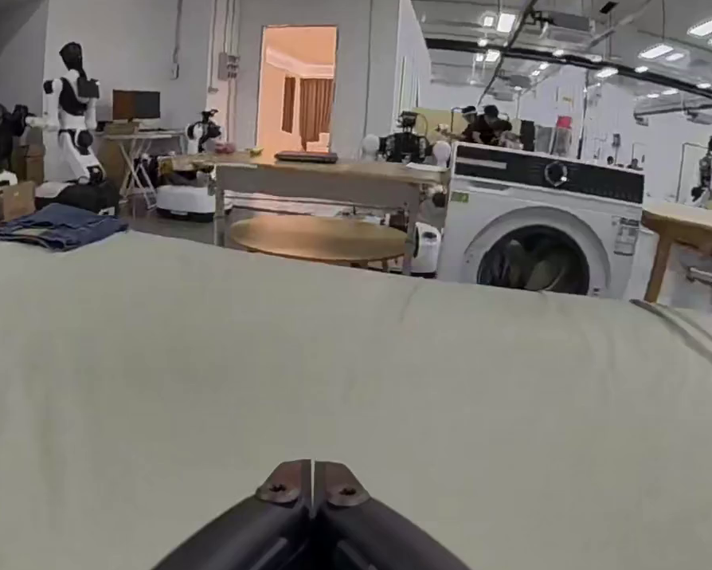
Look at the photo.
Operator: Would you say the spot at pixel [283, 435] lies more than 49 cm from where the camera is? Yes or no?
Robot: no
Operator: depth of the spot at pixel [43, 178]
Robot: 399 cm
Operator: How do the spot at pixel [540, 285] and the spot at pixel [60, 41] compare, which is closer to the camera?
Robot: the spot at pixel [540, 285]
